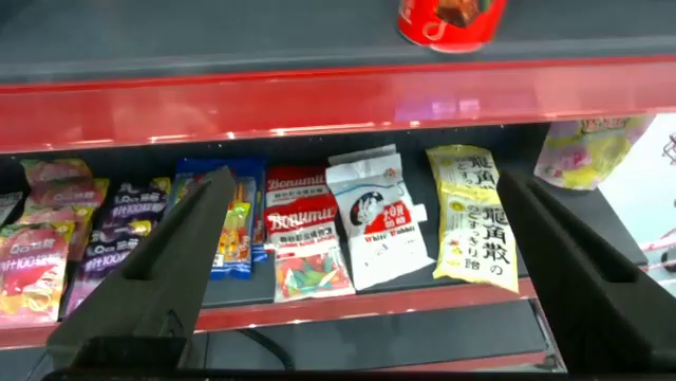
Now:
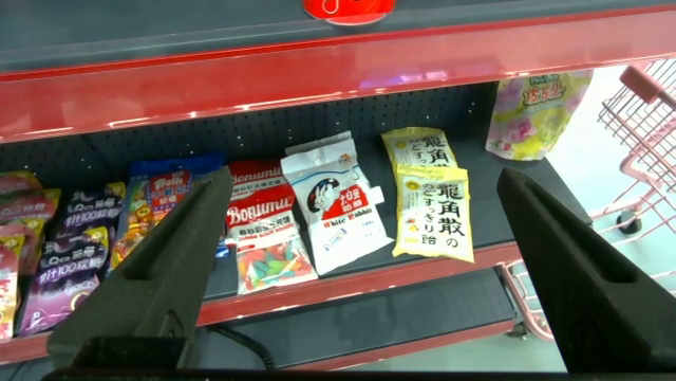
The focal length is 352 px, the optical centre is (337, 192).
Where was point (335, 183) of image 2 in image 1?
[379, 197]
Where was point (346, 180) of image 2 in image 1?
[391, 195]
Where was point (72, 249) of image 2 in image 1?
[117, 239]
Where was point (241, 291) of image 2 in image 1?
[277, 299]
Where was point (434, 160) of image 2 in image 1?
[480, 181]
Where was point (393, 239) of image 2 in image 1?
[434, 260]
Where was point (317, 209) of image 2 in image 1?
[360, 222]
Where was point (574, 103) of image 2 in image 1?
[636, 134]
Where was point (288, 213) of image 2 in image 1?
[331, 224]
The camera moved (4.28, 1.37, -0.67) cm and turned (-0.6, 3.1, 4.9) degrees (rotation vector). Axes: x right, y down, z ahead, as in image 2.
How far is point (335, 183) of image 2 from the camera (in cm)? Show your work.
Match in image 1: (379, 197)
Lens distortion: small
Without the rotation = (379, 197) rotated by (0.6, -3.1, -4.9) degrees = (360, 191)
Shift in x = 360 - 335 = 25 px
Pixels from centre = 360 - 337 = 23 px
Depth = (focal length · move right - pixels from centre · move ahead) / shift = (352 · 4.28 - 23 · (-0.67)) / 25 = (1506.56 - (-15.41)) / 25 = 1521.97 / 25 = 60.9 cm
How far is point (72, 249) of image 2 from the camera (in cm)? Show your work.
Match in image 1: (117, 239)
Lens distortion: small
Without the rotation = (117, 239) rotated by (0.6, -3.1, -4.9) degrees = (95, 257)
Shift in x = 95 - 72 = 23 px
Pixels from centre = 95 - 337 = -242 px
Depth = (focal length · move right - pixels from centre · move ahead) / shift = (352 · 4.28 - (-242) · (-0.67)) / 23 = (1506.56 - 162.14) / 23 = 1344.42 / 23 = 58.5 cm
